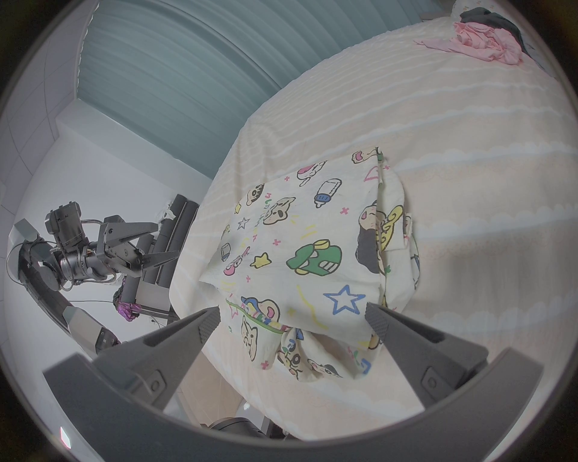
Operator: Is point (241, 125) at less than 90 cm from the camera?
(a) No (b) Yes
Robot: a
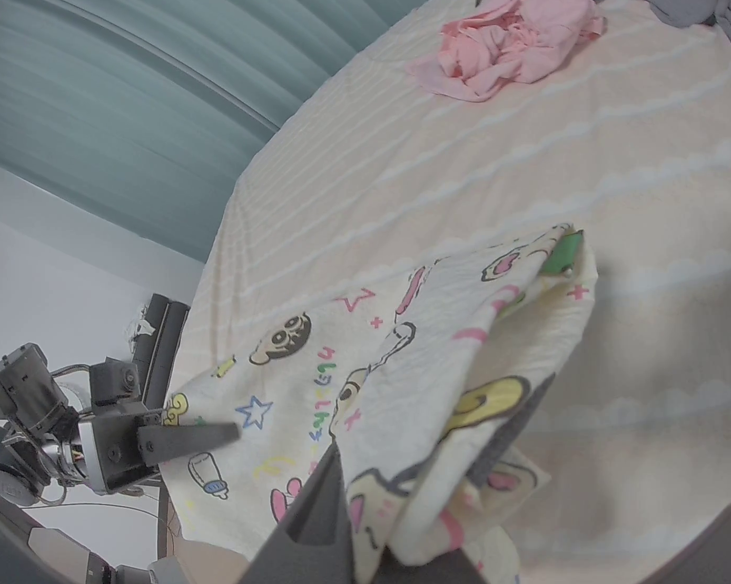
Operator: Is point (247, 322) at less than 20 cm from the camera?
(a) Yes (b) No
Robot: b
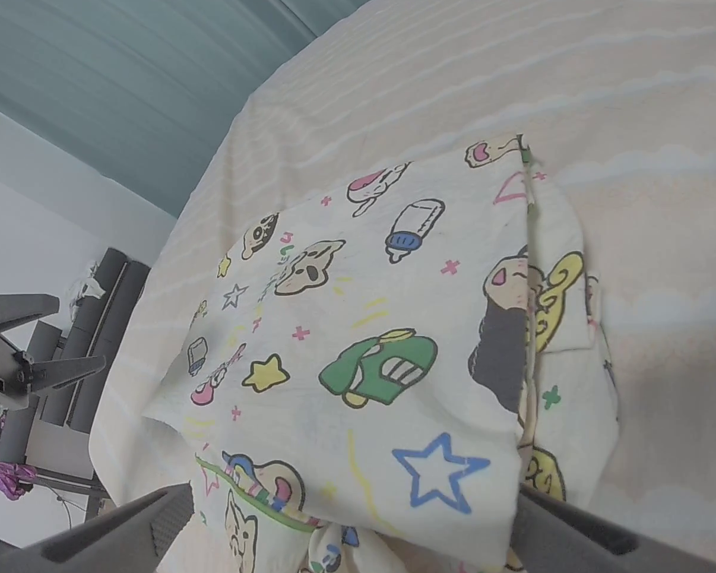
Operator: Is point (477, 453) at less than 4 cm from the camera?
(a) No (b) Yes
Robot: a
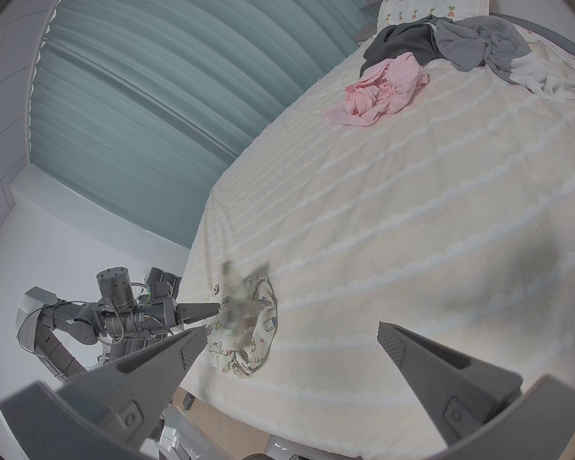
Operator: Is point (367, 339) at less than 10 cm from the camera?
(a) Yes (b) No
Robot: b
